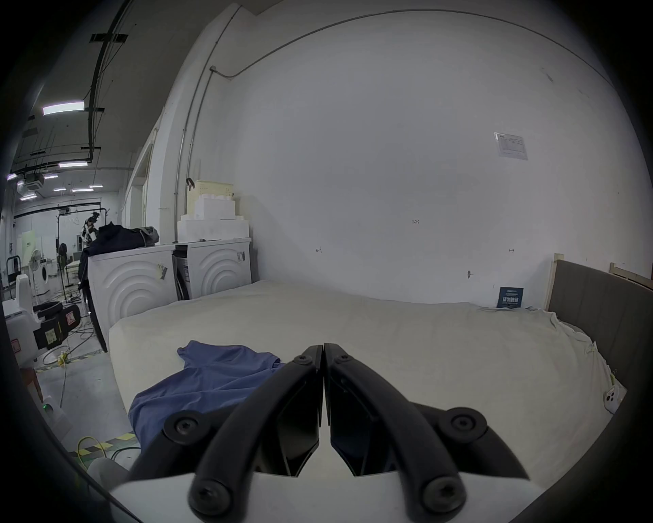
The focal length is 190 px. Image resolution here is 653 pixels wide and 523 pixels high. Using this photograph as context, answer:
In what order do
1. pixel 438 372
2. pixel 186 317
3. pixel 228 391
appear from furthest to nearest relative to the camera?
pixel 186 317
pixel 438 372
pixel 228 391

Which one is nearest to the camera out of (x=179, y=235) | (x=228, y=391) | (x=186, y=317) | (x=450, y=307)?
(x=228, y=391)

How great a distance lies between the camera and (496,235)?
32.25 inches

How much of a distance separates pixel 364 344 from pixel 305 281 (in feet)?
2.919

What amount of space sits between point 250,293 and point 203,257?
42.1cm

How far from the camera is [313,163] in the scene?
4.233ft

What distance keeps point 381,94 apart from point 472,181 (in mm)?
844

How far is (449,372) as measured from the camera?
421 mm

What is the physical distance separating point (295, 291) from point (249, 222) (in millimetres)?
884

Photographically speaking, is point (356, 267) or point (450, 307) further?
point (356, 267)

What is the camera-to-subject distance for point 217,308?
0.871 meters

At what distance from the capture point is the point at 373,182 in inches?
44.05

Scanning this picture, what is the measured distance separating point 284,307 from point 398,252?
2.379ft

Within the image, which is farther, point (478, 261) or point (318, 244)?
point (318, 244)

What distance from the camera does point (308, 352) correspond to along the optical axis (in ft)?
0.321

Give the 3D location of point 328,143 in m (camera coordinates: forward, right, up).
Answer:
(1.212, 0.012, 0.844)

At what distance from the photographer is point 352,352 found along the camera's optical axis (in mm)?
576

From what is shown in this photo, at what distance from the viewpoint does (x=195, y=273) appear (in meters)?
1.089

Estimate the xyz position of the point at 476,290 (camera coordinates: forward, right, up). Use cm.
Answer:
(90.7, 87.7, -16.6)

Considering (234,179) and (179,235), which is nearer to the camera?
(179,235)

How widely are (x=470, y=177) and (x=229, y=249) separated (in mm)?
1686

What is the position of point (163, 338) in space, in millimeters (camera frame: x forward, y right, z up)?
(529, -629, -293)

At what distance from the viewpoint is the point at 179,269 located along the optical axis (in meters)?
1.077
